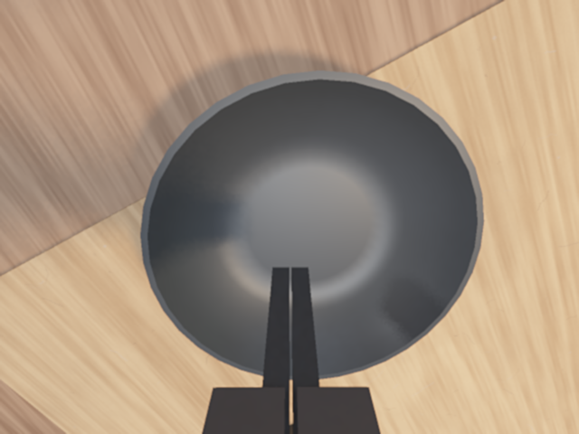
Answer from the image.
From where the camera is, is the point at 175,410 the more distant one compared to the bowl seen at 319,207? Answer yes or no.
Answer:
yes
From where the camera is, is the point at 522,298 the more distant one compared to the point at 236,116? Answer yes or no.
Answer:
yes
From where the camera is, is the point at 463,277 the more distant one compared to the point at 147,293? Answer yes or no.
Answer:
no
